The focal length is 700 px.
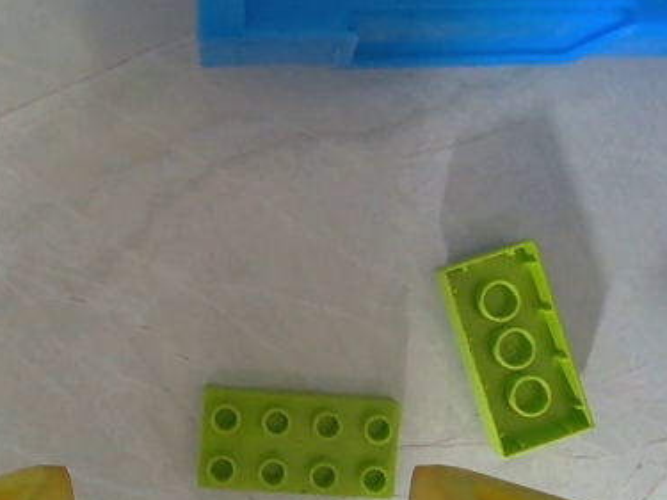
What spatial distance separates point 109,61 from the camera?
0.728ft

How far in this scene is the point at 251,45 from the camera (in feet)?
0.60

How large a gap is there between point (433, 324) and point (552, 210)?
0.06m

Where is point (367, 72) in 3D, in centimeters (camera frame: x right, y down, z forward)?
(1.1, -5.9, 23.6)

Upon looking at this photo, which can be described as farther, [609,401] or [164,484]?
[609,401]

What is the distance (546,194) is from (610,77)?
0.05 meters

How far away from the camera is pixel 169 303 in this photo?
0.23 meters

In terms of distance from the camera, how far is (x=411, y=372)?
239 millimetres

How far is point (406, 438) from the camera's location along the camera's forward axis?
9.41 inches

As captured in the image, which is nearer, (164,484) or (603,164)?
(164,484)

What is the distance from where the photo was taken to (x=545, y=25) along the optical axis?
197mm

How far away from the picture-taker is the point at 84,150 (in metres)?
0.22

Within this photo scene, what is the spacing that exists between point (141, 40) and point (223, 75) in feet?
0.10

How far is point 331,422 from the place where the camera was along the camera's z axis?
8.87 inches

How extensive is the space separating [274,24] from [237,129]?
0.06 m

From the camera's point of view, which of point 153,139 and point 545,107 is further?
point 545,107

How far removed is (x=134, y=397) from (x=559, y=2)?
0.17m

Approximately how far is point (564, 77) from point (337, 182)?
86mm

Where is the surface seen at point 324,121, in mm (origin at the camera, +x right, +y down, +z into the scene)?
(-3, -43, 234)

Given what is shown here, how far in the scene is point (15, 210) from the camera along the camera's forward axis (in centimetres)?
21.7

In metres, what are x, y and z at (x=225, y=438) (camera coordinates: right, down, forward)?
(-0.034, 0.059, 0.218)
